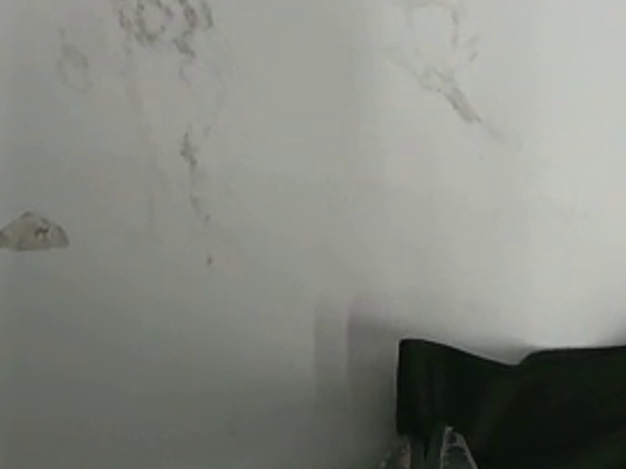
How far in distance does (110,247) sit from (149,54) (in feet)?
0.099

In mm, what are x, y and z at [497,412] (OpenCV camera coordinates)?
(32, 31, 154)

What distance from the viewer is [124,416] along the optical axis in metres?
0.140

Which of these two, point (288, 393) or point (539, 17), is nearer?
point (288, 393)

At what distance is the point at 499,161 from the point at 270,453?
6.6 centimetres

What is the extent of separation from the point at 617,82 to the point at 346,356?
3.04 inches

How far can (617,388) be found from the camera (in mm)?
162

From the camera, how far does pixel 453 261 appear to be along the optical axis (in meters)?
0.160

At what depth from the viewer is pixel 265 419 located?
147 millimetres

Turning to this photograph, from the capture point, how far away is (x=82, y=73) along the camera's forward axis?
0.144 m

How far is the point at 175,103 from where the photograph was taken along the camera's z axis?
14.8 centimetres

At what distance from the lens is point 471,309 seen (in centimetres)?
16.0

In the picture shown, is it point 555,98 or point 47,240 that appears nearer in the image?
point 47,240

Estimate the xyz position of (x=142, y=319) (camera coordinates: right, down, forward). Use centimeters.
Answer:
(-2.6, 1.3, 14.3)

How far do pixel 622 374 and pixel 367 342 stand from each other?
4.9 centimetres

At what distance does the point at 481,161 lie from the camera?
0.538 ft

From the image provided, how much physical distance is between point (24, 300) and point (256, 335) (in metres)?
0.035

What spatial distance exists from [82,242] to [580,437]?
3.62 inches

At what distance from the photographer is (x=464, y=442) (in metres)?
0.152

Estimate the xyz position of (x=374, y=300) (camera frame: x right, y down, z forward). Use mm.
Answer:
(11, 11, 155)
